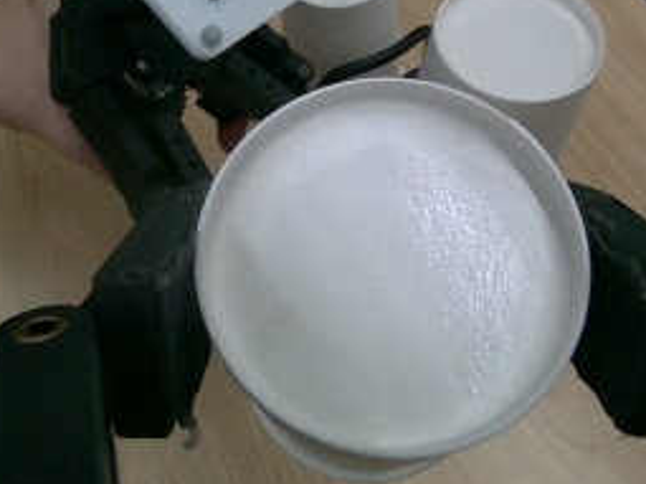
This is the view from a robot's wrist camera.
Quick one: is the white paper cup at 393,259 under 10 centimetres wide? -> yes
